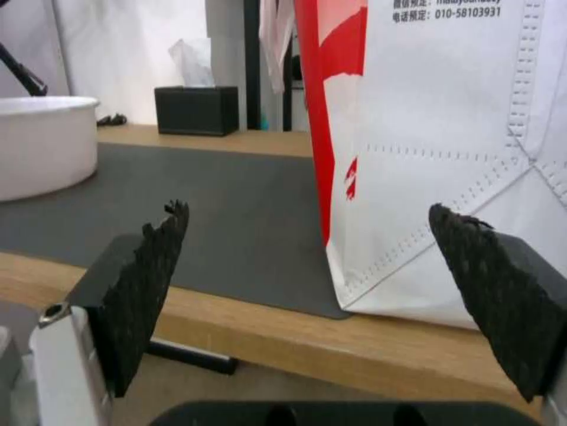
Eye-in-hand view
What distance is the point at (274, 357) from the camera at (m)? 0.249 metres.
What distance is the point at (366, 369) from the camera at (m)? 0.231 metres.
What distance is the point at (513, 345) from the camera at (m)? 0.082 metres.
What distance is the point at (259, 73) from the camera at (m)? 1.008 metres.
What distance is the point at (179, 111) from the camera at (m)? 0.796 metres.
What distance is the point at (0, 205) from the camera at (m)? 0.423 metres.
